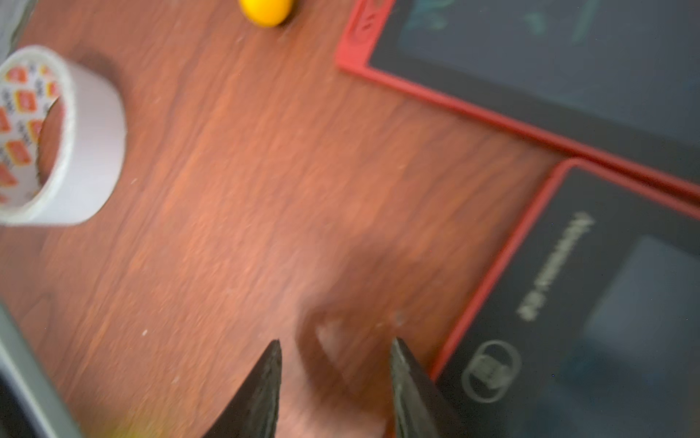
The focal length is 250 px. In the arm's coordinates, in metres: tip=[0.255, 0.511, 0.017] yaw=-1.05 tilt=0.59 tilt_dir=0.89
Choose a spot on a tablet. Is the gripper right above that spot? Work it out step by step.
Tablet: pixel (605, 303)
Going straight down, the gripper lands at: (346, 348)
Gap right in the picture ≈ 0.086 m
Gap up in the picture ≈ 0.025 m
Picture right, in the arm's axes = (cos(yaw), sin(yaw)) = (cos(-1.05), sin(-1.05)) = (0.498, -0.867)
Picture up, in the arm's axes = (-sin(yaw), cos(yaw)) = (0.867, 0.498)
Move = gap right × picture right + gap up × picture up = 0.086 × (0.498, -0.867) + 0.025 × (0.867, 0.498) = (0.065, -0.062) m
Target = tip + move = (0.255, 0.511) + (0.065, -0.062) = (0.320, 0.449) m
Distance to move = √(0.065² + (-0.062)²) = 0.090 m
Lined up (within 0.02 m)? 0.090 ≥ 0.02, so no
